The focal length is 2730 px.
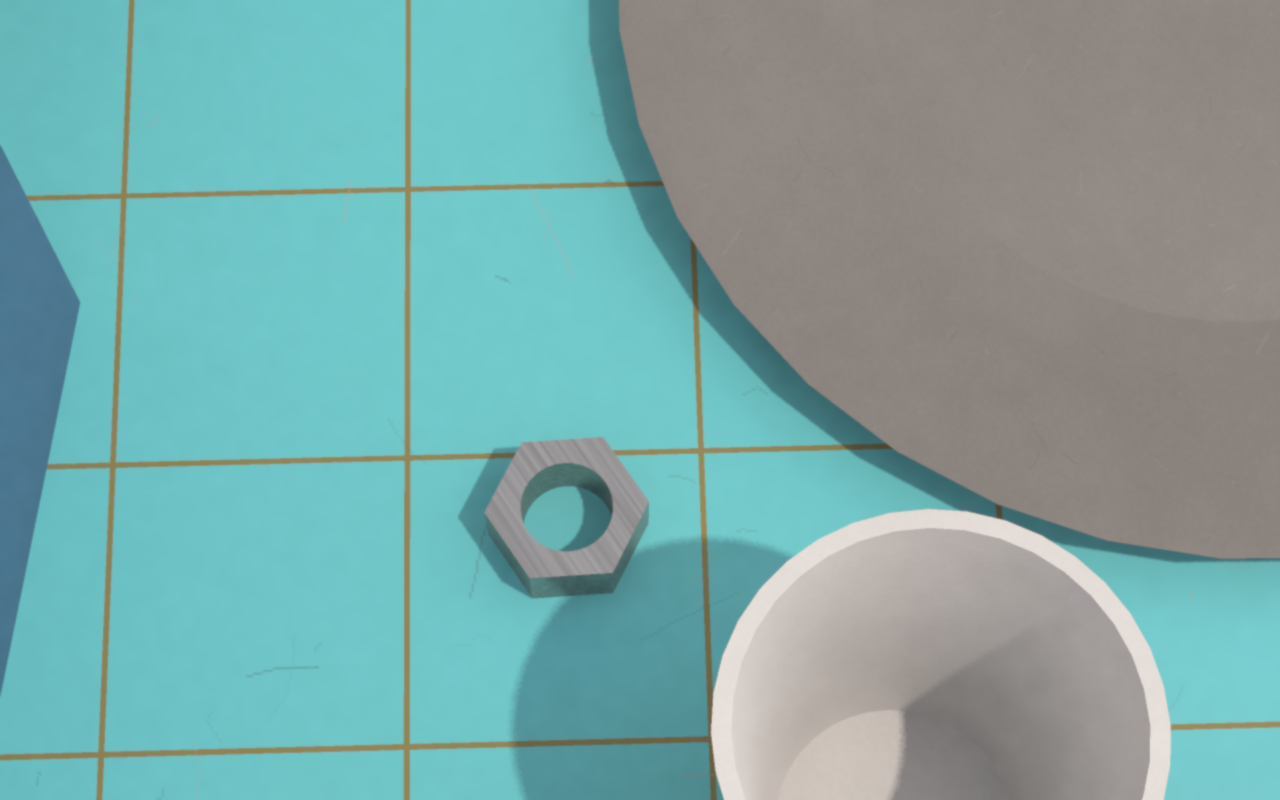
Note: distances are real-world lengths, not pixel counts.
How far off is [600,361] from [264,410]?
6.4 centimetres

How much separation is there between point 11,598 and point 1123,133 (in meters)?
0.227

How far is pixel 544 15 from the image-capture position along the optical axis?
1.769 ft

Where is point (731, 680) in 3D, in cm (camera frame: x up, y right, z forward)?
(-4.2, 1.4, 41.1)

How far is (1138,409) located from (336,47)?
171mm

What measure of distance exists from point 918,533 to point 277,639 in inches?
5.28

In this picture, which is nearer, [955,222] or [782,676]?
[782,676]

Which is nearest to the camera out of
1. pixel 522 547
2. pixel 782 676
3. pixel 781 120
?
pixel 782 676

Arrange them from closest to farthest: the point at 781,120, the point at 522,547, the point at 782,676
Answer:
1. the point at 782,676
2. the point at 522,547
3. the point at 781,120

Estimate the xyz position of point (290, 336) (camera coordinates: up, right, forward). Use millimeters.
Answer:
(12, -66, 516)

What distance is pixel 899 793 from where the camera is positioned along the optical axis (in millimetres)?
483

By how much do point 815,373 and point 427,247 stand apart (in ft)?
0.264

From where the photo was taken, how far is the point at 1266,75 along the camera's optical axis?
20.90 inches

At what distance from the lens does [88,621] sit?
0.497 m

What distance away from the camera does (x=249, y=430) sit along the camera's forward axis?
1.672ft

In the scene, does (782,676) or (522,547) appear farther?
(522,547)

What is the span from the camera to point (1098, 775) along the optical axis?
0.433 m

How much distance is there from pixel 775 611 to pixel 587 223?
0.421 feet

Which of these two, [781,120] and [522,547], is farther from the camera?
[781,120]

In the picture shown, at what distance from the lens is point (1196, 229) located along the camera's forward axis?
0.520m

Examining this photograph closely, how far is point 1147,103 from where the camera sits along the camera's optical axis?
20.81 inches

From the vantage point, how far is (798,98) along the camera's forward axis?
52.2 cm

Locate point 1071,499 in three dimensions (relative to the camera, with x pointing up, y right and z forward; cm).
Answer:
(-1.8, 7.7, 49.0)
